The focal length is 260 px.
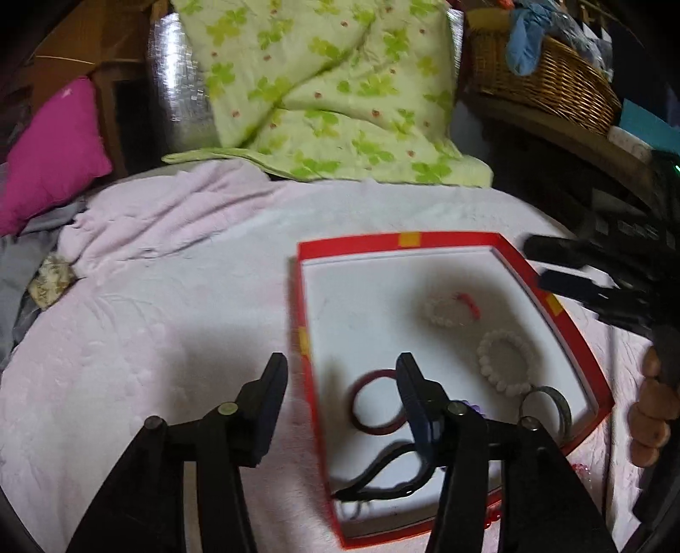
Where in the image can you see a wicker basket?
(548, 81)

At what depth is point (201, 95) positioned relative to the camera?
0.544m

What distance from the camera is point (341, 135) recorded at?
22.38 inches

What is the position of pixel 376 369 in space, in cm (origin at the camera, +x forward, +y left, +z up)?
(19.0, -2.8, -5.9)

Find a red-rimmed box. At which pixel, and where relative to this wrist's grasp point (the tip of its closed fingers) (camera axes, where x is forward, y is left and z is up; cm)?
(450, 240), offset (16.4, -13.6, 9.8)

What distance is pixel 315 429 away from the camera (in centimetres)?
14.0

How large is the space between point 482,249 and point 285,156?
466mm

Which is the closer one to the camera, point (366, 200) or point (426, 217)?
point (426, 217)

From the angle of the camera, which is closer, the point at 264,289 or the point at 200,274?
the point at 264,289

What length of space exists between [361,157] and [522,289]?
0.468 meters

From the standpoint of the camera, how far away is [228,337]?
0.708 feet

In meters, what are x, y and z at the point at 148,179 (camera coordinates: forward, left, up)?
(0.382, 0.383, 0.225)

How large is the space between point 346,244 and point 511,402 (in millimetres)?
222

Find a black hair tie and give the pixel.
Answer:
[382,476]

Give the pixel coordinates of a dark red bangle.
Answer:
(376, 403)

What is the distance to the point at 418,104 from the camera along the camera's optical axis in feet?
1.915

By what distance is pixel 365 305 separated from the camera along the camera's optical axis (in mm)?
237

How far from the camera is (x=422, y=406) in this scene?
7.9cm

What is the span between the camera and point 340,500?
0.113m

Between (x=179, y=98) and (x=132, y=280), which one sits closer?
(x=132, y=280)

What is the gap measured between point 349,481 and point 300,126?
2.332 ft

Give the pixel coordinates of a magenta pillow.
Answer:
[51,149]

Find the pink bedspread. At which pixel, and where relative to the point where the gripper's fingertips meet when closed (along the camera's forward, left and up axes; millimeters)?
(169, 297), offset (124, 194, 28)
